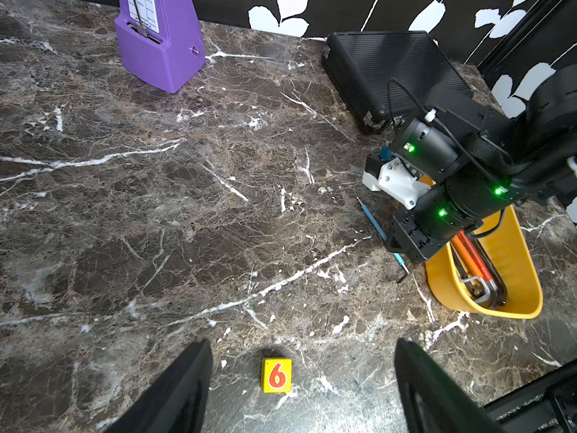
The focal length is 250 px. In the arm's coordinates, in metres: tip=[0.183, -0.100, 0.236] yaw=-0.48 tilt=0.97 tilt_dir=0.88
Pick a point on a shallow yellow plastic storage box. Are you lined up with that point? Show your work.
Shallow yellow plastic storage box: pixel (452, 292)
Where the gripper would land if it went straight down: (253, 349)
Offset right in the picture ≈ 0.261 m
Offset up in the picture ≈ 0.064 m
Picture right, in the arm's axes = (cos(yaw), sin(yaw)) = (cos(-0.48), sin(-0.48)) = (0.887, -0.462)
Picture up, in the arm's axes = (-sin(yaw), cos(yaw)) = (0.462, 0.887)
Move = offset right × picture right + offset up × picture up = 0.261 × (0.887, -0.462) + 0.064 × (0.462, 0.887) = (0.261, -0.064) m
New position = tip + move = (0.183, -0.100) + (0.261, -0.064) = (0.444, -0.164) m
Distance to move = √(0.261² + (-0.064)²) = 0.269 m
Lined up (within 0.02 m)? 0.269 ≥ 0.02, so no
